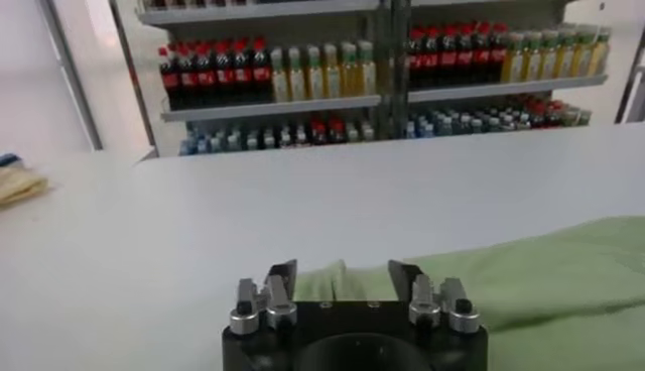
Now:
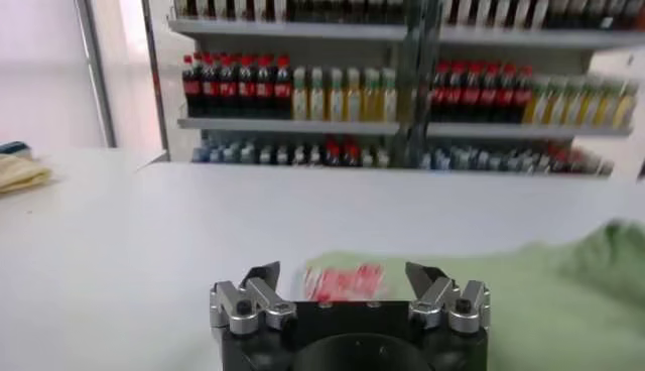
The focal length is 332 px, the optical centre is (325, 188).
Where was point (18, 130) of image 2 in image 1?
[0, 141]
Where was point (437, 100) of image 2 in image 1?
[416, 66]
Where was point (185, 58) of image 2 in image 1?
[160, 51]
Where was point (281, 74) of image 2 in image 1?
[258, 57]
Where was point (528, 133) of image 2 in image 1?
[507, 91]
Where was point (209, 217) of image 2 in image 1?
[203, 205]
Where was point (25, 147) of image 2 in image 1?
[17, 159]
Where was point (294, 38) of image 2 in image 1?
[267, 18]
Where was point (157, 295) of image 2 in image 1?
[165, 279]
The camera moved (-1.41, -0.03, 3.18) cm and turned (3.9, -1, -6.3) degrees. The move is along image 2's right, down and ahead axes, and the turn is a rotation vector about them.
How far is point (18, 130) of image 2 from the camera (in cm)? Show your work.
In image 1: (0, 141)
Lens distortion: small
Without the rotation = (0, 141) rotated by (-3.9, 1, 6.3) degrees = (20, 130)
Shift in x = 20 - 18 = 2 px, too small to triangulate
Depth ~ 167.1 cm
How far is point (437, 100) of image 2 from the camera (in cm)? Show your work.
In image 1: (416, 66)
Lens distortion: small
Without the rotation = (416, 66) rotated by (-3.9, 1, 6.3) degrees = (432, 101)
Shift in x = 432 - 437 = -5 px, too small to triangulate
Depth ~ 131.2 cm
